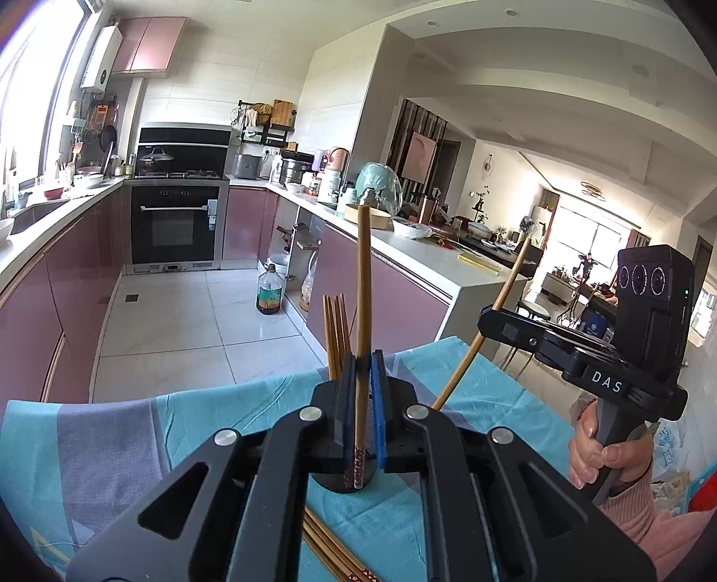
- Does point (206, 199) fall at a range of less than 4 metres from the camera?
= Yes
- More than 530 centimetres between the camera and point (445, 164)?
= No
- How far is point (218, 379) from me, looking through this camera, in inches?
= 46.0
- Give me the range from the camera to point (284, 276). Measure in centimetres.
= 182.2
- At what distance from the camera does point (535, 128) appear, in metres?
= 2.624
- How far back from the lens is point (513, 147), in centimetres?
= 351.2
